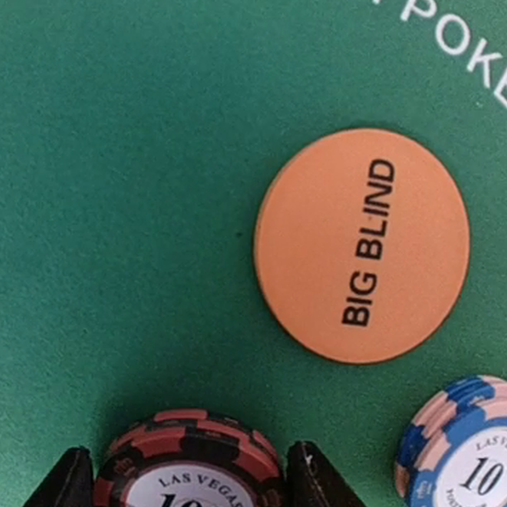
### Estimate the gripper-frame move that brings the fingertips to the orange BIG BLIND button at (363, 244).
Right: 35 mm; up: 41 mm; forward: 24 mm.

